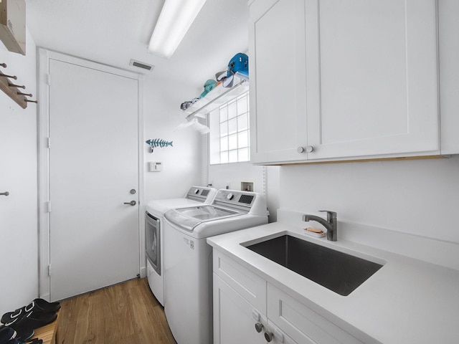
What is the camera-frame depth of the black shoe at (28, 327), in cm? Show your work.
Edge pixels: (16, 337), (57, 312)
True size across the view ≈ 28.1 cm
Apparent size = sqrt((57 - 16)^2 + (337 - 312)^2) = 48 px
Focal length ≈ 190 px
Distance = focal length * true size / apparent size = 190 * 28.1 / 48 = 111.2 cm
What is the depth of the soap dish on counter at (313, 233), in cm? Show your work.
Edge pixels: (303, 229), (325, 235)
True size across the view ≈ 14.6 cm
Apparent size = sqrt((325 - 303)^2 + (235 - 229)^2) = 23 px
Distance = focal length * true size / apparent size = 190 * 14.6 / 23 = 120.6 cm
